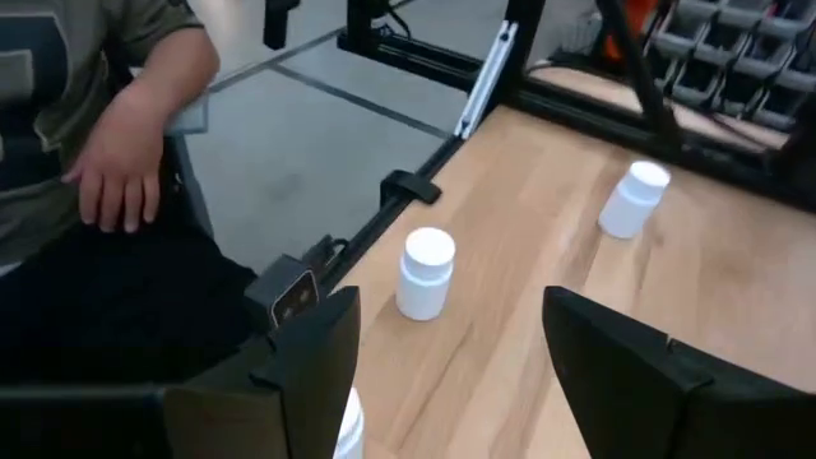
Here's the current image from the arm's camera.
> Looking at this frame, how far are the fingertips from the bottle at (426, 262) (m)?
0.17 m
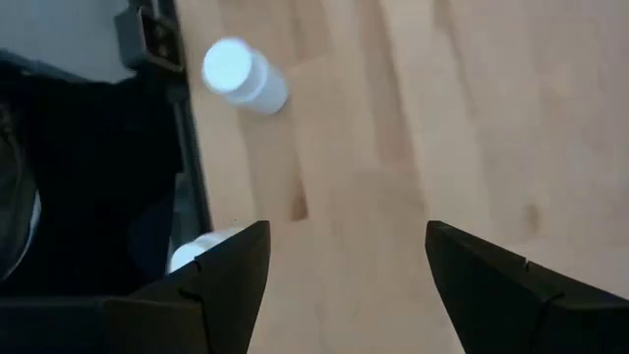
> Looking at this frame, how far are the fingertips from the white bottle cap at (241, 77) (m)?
0.14 m
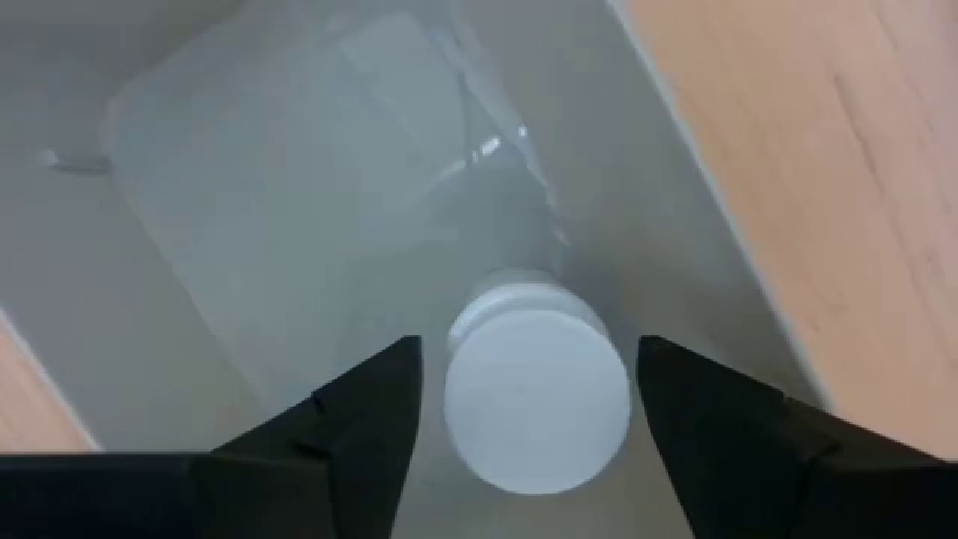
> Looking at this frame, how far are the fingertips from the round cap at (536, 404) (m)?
0.02 m
